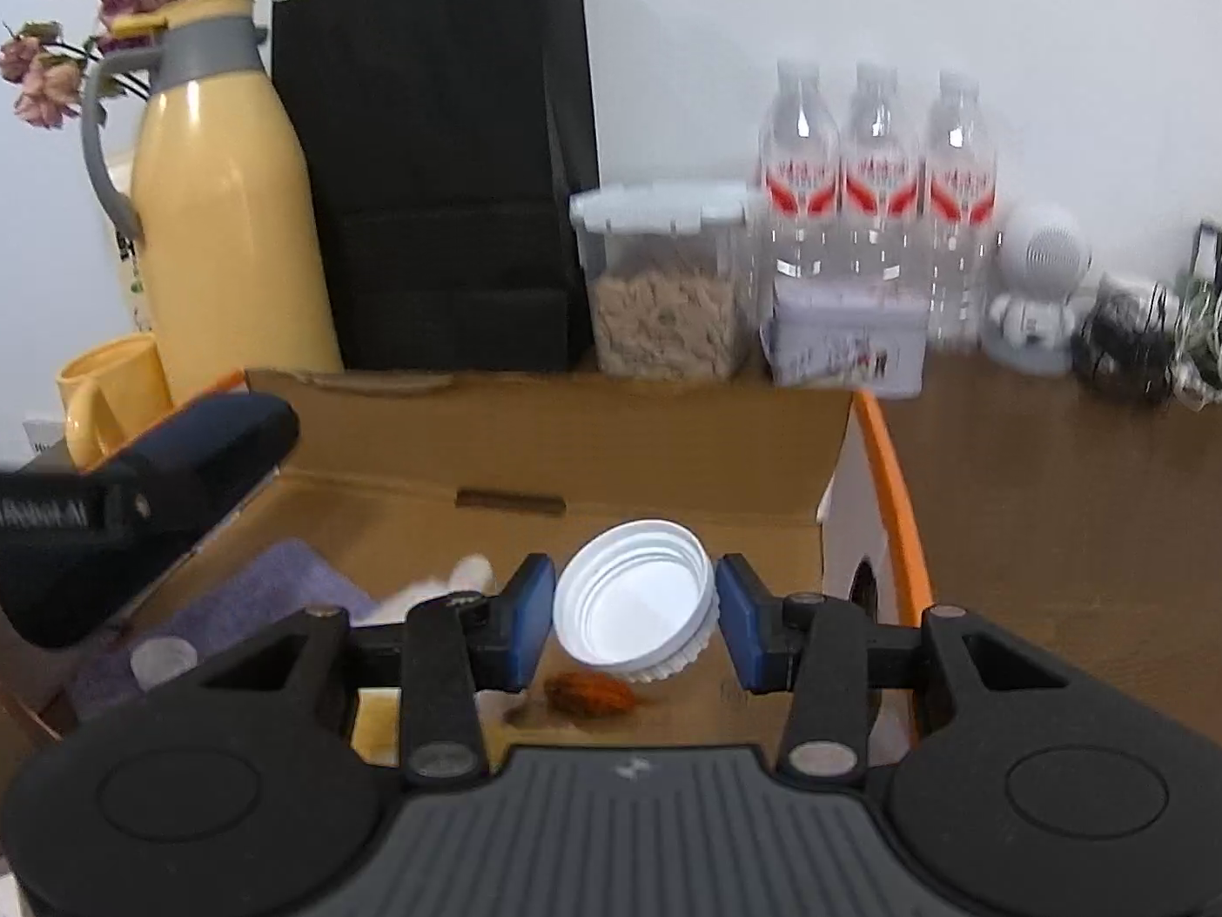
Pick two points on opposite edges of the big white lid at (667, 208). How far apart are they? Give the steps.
Physical span ≈ 12.3 cm
Opposite edges: (570, 208), (762, 208)
Span in the image = 762 - 570 = 192 px
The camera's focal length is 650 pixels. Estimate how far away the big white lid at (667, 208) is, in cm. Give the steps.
Depth = focal length × physical span / span in the image = 650 × 12.3 / 192 = 41.6 cm
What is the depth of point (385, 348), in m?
0.492
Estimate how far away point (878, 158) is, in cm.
42.9
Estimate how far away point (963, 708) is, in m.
0.063
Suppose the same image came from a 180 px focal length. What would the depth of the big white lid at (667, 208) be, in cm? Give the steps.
Depth = focal length × physical span / span in the image = 180 × 12.3 / 192 = 11.5 cm
